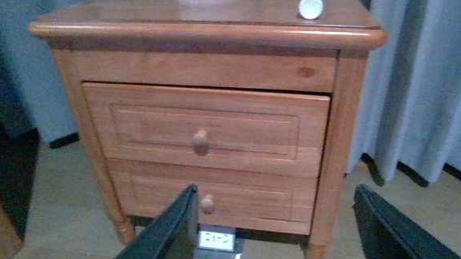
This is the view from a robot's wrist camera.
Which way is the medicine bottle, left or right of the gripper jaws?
Right.
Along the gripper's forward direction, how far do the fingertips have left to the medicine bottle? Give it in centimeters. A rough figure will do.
Roughly 36cm.
